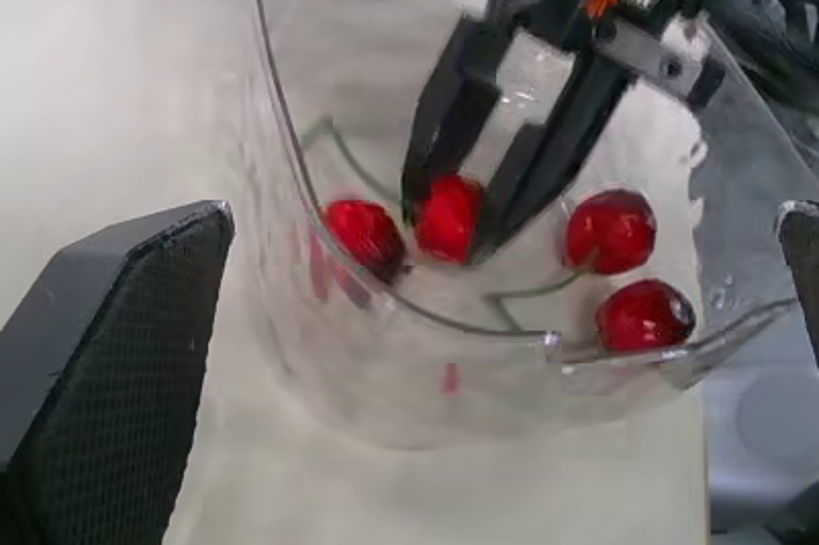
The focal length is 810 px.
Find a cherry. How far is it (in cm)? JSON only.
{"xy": [646, 315], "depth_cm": 24.0}
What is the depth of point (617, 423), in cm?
24.0
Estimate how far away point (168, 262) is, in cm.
8.0
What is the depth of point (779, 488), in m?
0.434
